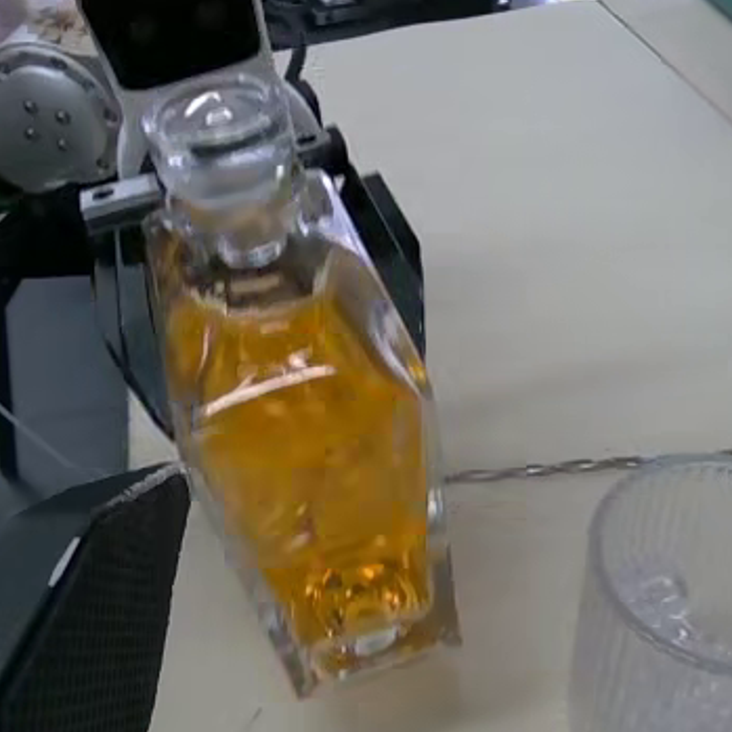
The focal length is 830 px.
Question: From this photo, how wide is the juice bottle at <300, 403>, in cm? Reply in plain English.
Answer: The breadth of the juice bottle at <300, 403> is about 5.1 centimetres.

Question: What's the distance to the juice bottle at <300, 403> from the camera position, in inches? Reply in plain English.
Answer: The depth of the juice bottle at <300, 403> is 6.3 inches.

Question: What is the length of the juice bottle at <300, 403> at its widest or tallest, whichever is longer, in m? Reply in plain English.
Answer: The estimate for the length of the juice bottle at <300, 403> is 0.145 metres.

